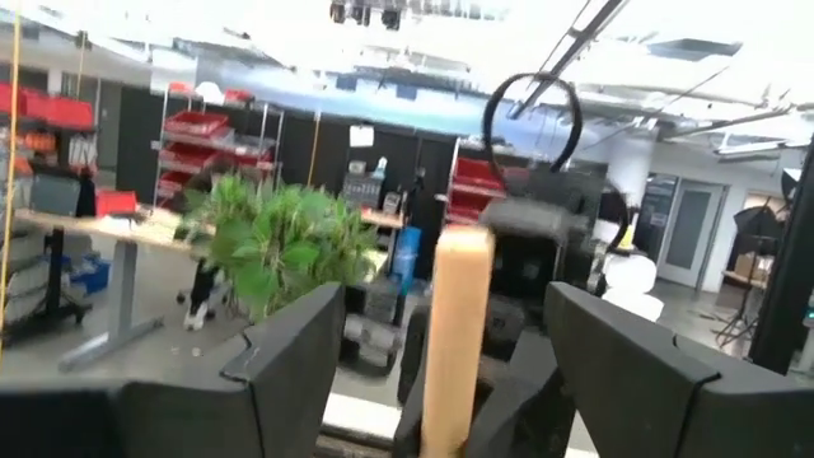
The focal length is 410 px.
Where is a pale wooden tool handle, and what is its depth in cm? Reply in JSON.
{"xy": [464, 248], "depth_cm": 11.9}
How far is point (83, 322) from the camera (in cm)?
259.4
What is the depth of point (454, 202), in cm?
470.2
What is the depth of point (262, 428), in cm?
6.2
